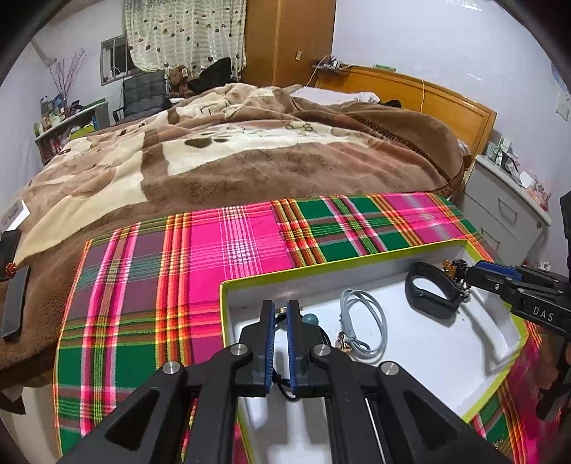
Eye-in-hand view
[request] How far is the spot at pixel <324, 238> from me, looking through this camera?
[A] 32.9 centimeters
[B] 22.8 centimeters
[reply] B
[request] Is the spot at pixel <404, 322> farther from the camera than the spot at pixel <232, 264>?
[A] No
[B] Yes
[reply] A
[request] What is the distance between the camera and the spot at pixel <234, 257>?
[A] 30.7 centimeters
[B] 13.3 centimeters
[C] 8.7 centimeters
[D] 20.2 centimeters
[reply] D
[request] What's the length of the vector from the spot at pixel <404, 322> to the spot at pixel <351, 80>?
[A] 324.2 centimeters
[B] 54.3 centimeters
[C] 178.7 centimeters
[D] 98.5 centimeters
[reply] C
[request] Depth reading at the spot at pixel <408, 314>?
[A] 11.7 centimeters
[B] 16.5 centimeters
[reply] B
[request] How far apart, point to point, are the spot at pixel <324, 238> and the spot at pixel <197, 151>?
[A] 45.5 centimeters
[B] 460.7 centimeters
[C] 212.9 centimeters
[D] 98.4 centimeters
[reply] A
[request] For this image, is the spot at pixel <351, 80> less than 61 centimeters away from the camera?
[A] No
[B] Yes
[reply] A
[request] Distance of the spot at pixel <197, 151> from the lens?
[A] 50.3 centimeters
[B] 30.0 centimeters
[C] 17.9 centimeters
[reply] A
